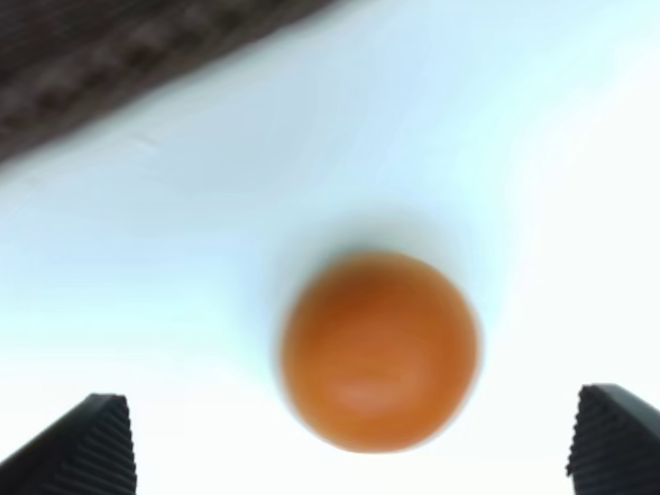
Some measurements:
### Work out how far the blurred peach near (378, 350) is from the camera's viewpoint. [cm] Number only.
22.0

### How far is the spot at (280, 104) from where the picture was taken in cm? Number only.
23.7

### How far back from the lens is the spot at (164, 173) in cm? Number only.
24.0

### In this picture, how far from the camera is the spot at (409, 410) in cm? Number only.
22.2

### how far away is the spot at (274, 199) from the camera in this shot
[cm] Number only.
23.9

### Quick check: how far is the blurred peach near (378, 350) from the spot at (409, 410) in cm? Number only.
2.2

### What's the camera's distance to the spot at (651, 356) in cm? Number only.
24.0

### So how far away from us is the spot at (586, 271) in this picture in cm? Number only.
23.9

